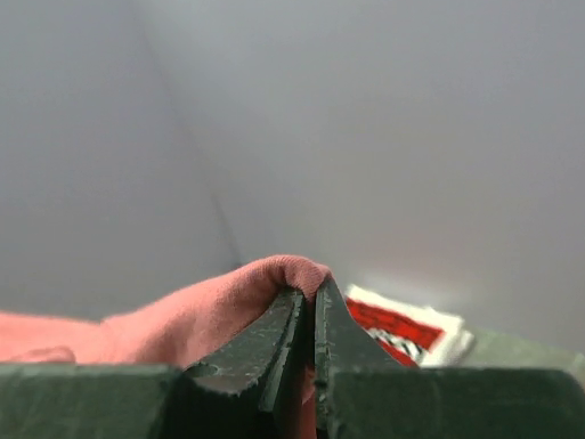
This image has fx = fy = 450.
Q1. Which one's nearer, the spot at pixel (422, 35) or the spot at pixel (521, 1)?
A1. The spot at pixel (521, 1)

Q2. Is the spot at pixel (56, 201) or is the spot at pixel (300, 283) the farther one from the camera?
A2. The spot at pixel (56, 201)

Q3. Estimate the distance from the camera to the spot at pixel (400, 273).
A3. ~89.0 centimetres

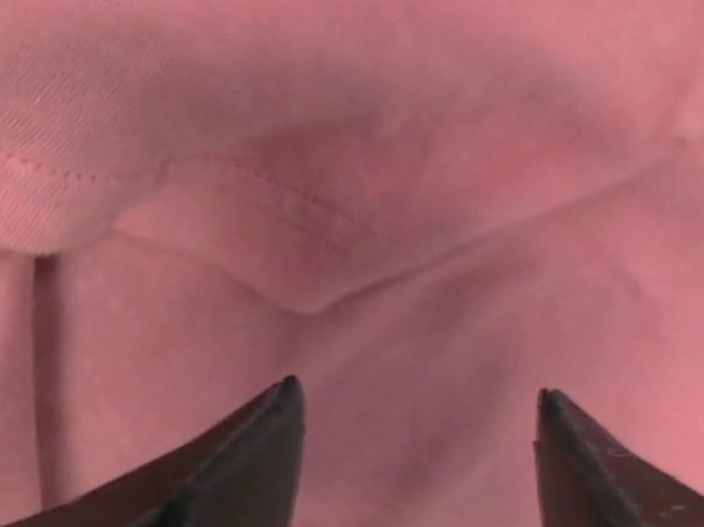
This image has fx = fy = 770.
Q4. Is the spot at pixel (452, 416) or is the spot at pixel (61, 212) the farther one from the camera?
A4. The spot at pixel (452, 416)

Q5. Estimate the distance from the camera to the spot at pixel (50, 273).
A5. ~15.8 centimetres

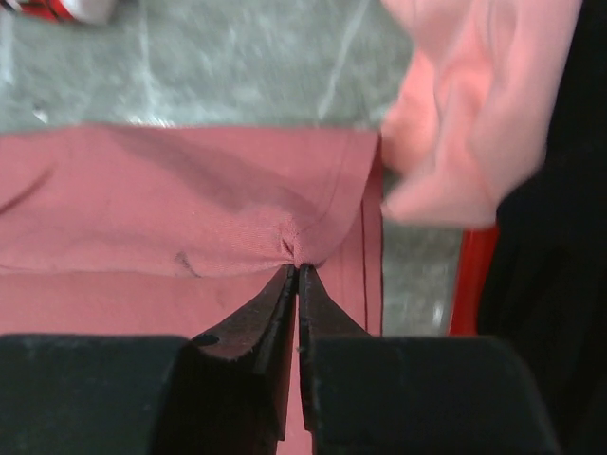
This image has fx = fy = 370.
Q6. Is the spot at pixel (508, 25) or is the spot at pixel (445, 333) the farther one from the camera?
A6. The spot at pixel (445, 333)

Q7. Estimate the distance from the camera to the spot at pixel (454, 121).
A7. ~15.9 centimetres

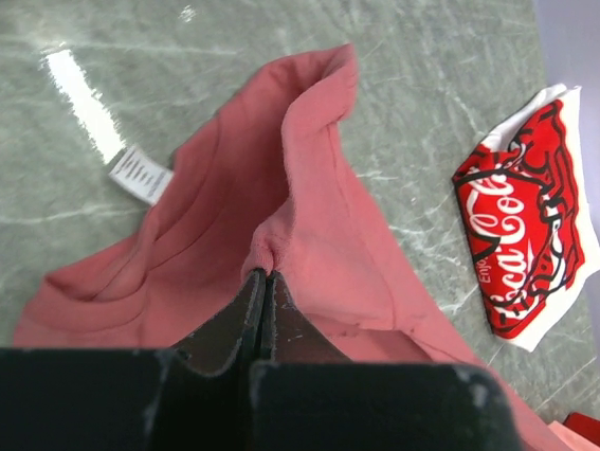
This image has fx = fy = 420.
Q8. Is the spot at pixel (194, 137) or is the spot at pixel (55, 183) the farther one from the camera?
A8. The spot at pixel (194, 137)

Q9. Estimate the distance from the camera to the spot at pixel (405, 52).
A9. ~39.5 centimetres

